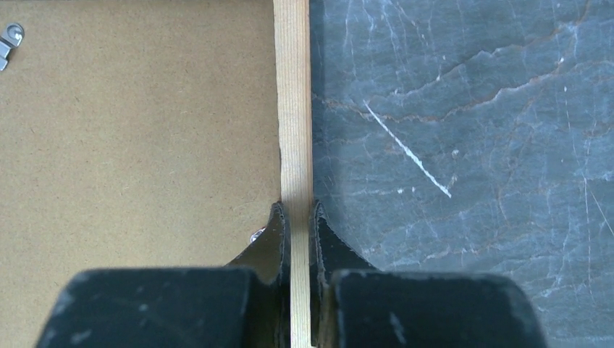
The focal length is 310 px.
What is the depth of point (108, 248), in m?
0.160
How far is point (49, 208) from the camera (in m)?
0.154
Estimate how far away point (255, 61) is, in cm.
14.8
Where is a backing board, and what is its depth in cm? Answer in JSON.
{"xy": [137, 146], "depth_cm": 15.1}
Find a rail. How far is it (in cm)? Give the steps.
Position in the image: (293, 109)
Edges: (280, 174), (312, 173)
Size in pixels = sqrt((312 - 280)^2 + (174 - 173)^2) = 32 px
Physical size ≈ 1.6 cm
Distance from the camera = focal length * physical size / size in pixels = 310 * 1.6 / 32 = 15.5 cm
